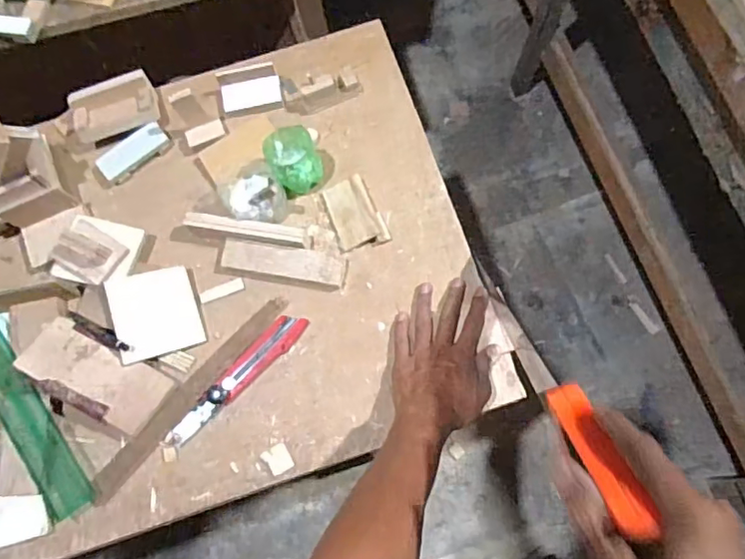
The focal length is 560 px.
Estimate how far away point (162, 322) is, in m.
0.630
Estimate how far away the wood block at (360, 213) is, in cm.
66.8
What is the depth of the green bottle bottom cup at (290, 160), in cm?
65.8
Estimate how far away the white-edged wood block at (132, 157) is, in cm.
69.4
